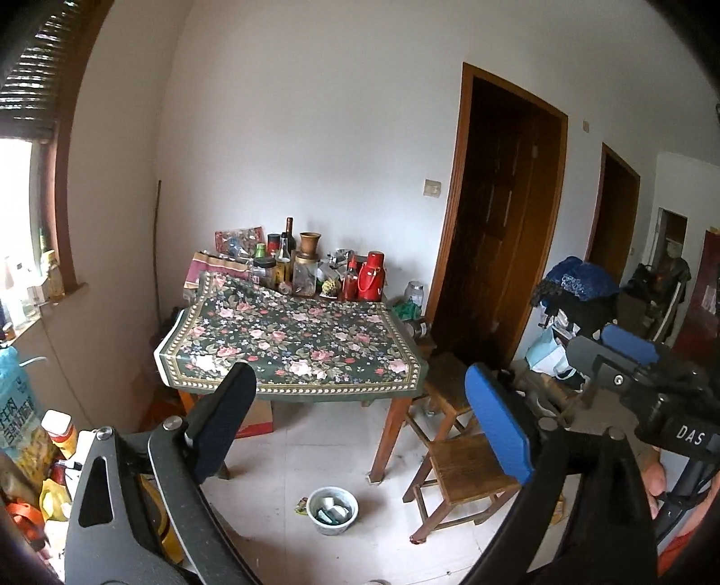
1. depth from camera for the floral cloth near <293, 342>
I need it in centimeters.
76.8 centimeters, roughly.
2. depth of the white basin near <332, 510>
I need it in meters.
The white basin near <332, 510> sits about 0.785 meters away.
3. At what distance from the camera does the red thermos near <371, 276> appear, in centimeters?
Somewhere near 105.7 centimeters.
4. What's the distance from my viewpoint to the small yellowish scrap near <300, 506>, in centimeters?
Somewhere near 86.1 centimeters.
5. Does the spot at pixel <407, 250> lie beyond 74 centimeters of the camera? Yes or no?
yes
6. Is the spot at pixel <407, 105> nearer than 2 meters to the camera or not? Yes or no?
yes
